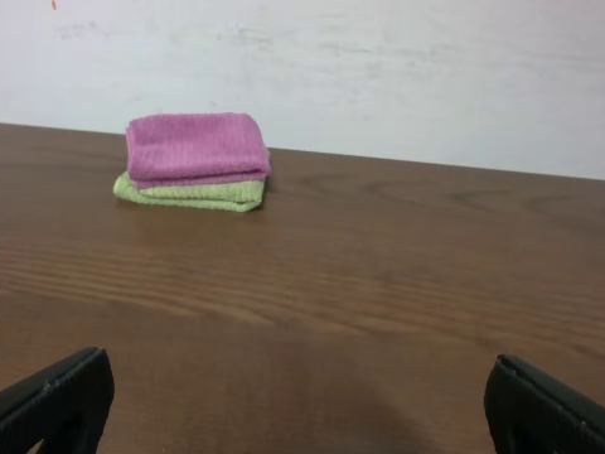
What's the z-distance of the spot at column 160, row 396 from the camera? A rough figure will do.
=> 27 centimeters
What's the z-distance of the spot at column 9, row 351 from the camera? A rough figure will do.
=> 29 centimeters
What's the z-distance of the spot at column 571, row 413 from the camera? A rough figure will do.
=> 7 centimeters
